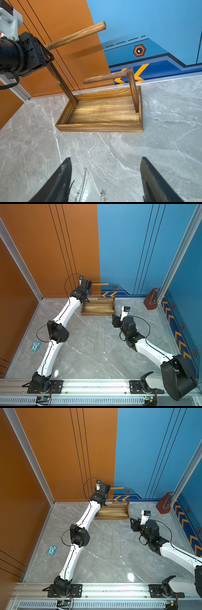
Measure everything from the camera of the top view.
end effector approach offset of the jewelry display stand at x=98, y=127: 22.1 cm.
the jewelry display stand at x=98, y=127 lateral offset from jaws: Left by 2.7 cm.
